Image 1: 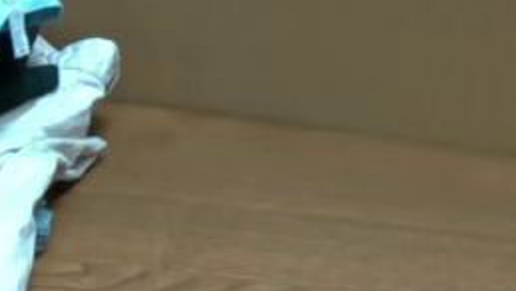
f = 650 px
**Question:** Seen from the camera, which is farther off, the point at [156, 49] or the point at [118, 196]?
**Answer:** The point at [156, 49].

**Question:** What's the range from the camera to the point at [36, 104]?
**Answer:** 17.3 inches.

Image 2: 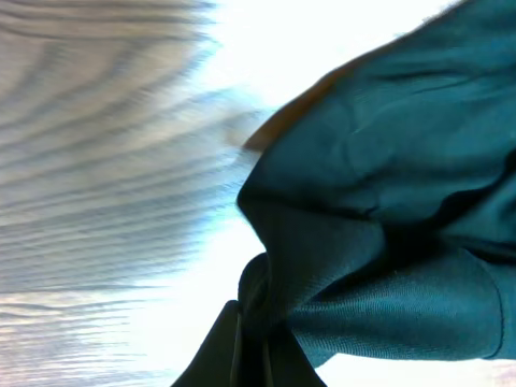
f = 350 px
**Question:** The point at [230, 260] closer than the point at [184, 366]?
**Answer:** Yes.

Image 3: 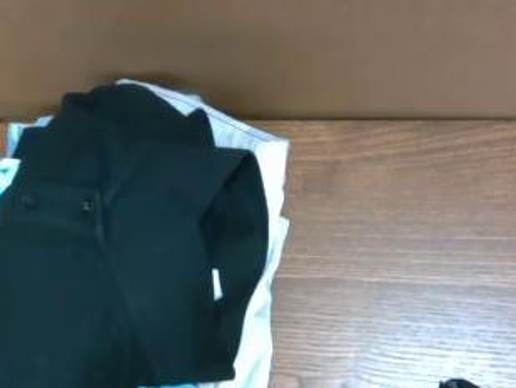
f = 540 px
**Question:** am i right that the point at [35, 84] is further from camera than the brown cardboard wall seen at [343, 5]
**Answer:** Yes.

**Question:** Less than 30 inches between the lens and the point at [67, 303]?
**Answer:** Yes.

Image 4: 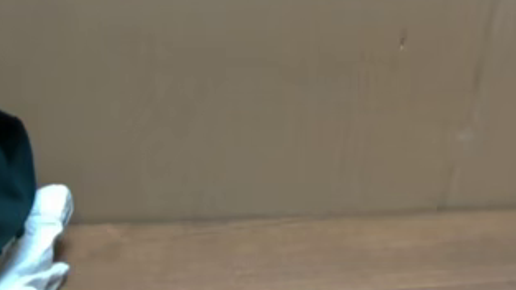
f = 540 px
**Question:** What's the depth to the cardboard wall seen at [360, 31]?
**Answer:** 22.8 inches.

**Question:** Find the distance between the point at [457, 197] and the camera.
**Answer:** 27.4 inches.

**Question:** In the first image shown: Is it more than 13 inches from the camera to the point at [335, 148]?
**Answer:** Yes.

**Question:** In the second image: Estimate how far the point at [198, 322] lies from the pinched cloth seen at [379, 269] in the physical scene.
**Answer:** 4.3 inches.

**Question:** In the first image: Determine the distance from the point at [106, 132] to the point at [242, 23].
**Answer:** 6.0 inches.

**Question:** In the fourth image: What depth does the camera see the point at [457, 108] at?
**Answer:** 25.2 inches.

